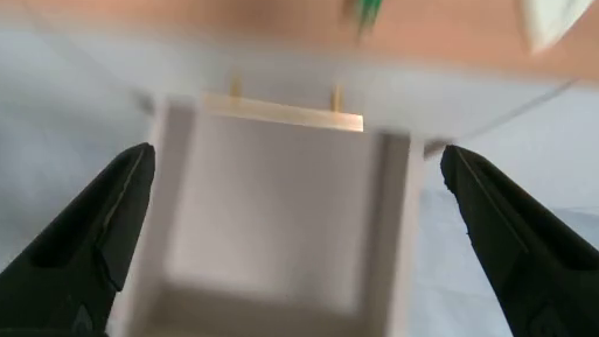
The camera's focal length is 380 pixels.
> Pixel 308,198 from pixel 469,61, distance, in centimeters?
Best guess: 40.2 centimetres.
> Pixel 331,86 from pixel 265,67, distance, in centimeters?
Best guess: 6.2 centimetres.
> Pixel 403,290 from pixel 238,71, distance, in centimeters?
Best guess: 33.0 centimetres.
> Is pixel 265,67 nearer the camera than pixel 403,290, or is it the reverse?
Looks like pixel 265,67.
> Am I right that pixel 331,86 is closer to the camera than pixel 308,198, or not? Reply YES or NO.
YES.
> Range to pixel 238,71, in centimeters?
That's 31.6 centimetres.
> What distance separates pixel 469,61 from the camera, in centimeters?
Close to 24.8 centimetres.
